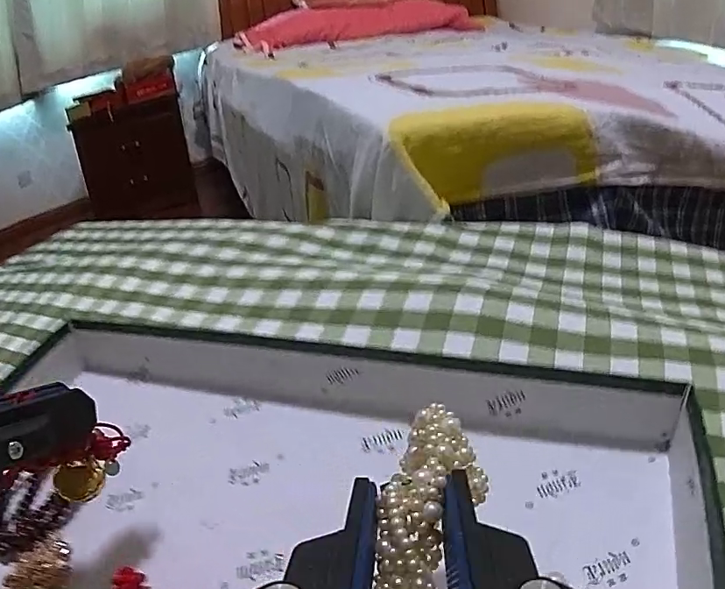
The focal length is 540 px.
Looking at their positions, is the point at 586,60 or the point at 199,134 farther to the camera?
the point at 199,134

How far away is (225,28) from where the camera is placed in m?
2.149

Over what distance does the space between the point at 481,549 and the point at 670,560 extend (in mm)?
124

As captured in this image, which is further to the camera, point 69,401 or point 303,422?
point 303,422

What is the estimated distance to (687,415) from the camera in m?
0.179

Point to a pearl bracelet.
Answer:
(418, 539)

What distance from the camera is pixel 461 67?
0.779 metres

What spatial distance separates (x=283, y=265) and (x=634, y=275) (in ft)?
0.855

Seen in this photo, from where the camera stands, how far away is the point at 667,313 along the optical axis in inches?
12.42

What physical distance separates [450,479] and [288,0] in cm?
253.5

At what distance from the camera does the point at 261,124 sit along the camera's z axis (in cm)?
93.6

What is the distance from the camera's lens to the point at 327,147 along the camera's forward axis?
0.598m

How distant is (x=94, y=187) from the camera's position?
6.447 ft

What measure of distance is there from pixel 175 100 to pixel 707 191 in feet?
6.232

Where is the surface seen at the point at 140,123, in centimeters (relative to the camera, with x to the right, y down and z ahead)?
(-87.4, -69.0, 191.9)

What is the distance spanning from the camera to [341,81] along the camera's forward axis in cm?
70.0

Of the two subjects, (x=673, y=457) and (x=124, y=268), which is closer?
(x=673, y=457)

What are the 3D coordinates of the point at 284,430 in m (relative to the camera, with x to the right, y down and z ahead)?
(-0.036, 0.061, 0.239)
